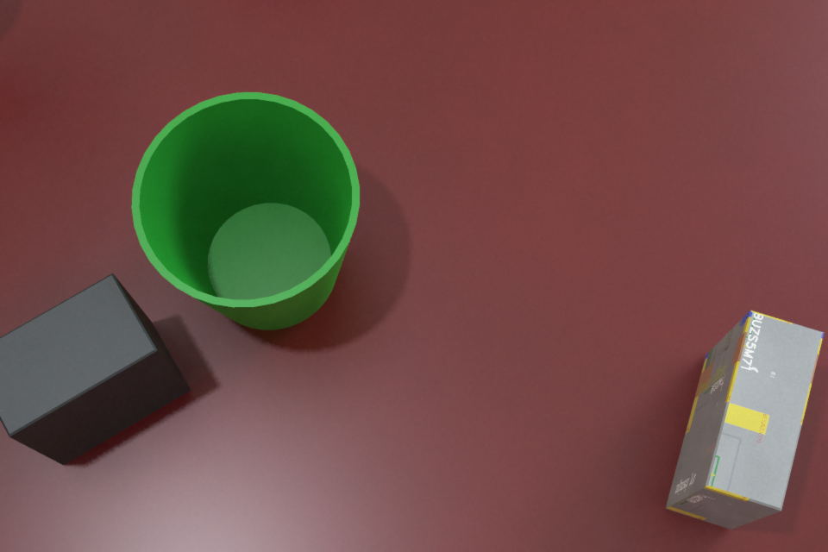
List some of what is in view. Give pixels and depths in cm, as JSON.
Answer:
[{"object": "cup", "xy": [248, 207], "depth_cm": 59.8}]

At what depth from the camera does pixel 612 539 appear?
0.560 metres

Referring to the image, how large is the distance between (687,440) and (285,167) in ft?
0.693

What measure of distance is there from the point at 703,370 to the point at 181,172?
0.802 ft

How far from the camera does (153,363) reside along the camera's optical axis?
20.14 inches

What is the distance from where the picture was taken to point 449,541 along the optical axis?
1.837 ft

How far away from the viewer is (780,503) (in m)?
0.484

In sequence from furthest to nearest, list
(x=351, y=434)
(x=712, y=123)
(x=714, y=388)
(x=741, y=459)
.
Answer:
(x=712, y=123) > (x=351, y=434) > (x=714, y=388) > (x=741, y=459)

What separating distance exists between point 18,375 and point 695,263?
301 millimetres

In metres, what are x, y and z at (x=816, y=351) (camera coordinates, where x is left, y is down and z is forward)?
(-0.156, 0.029, 0.501)

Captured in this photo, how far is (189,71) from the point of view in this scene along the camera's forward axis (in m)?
0.621

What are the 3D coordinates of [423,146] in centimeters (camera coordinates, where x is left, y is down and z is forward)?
(-0.4, -6.1, 61.0)

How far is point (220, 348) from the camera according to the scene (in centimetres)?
58.3

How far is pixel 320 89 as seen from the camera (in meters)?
0.618

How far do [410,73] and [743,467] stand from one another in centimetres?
24.9

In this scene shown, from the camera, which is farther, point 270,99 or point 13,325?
point 13,325

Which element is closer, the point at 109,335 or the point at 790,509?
the point at 109,335

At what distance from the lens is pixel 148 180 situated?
514 millimetres
